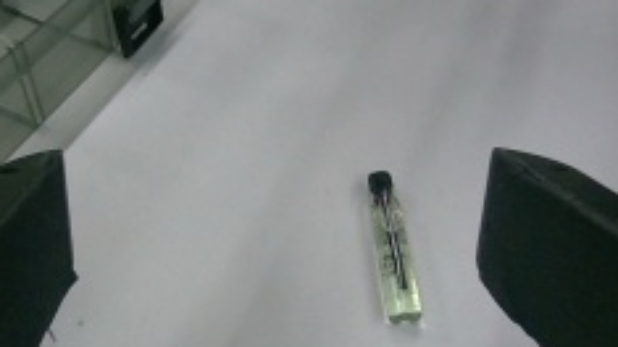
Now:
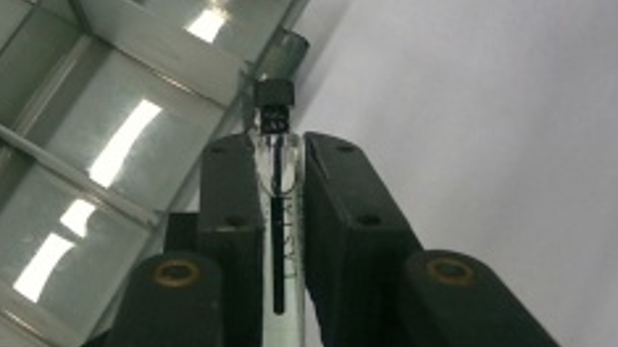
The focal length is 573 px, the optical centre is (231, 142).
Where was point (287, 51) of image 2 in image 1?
out of view
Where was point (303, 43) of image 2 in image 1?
out of view
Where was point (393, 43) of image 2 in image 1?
[242, 11]
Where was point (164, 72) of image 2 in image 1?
hidden
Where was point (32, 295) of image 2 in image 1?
out of view
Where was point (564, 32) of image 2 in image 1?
[377, 3]
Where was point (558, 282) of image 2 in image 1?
[387, 155]
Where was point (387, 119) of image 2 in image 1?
[236, 54]
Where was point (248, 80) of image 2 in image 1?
out of view
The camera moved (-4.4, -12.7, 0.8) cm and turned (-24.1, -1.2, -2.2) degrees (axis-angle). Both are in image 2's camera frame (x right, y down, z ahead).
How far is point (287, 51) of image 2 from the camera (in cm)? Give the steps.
Same point in image 1: out of view, so can't triangulate
Estimated depth ≈ 16.8 cm
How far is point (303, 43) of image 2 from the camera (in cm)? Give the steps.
Same point in image 1: out of view, so can't triangulate
Estimated depth ≈ 17.2 cm
